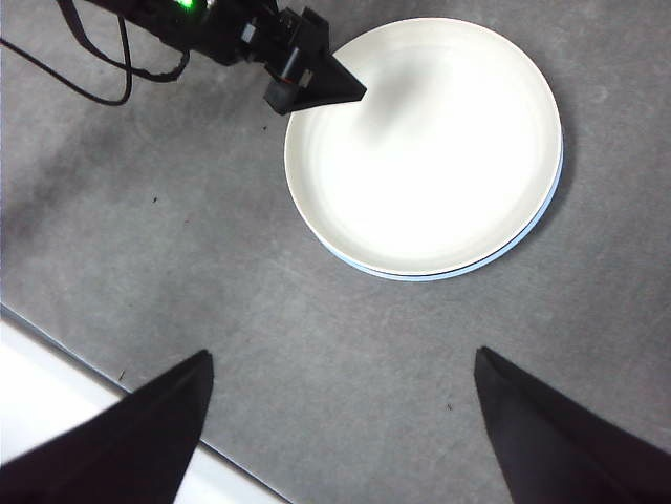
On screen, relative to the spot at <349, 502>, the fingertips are higher.
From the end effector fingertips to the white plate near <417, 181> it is 273 millimeters.
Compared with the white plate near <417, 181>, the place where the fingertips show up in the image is lower.
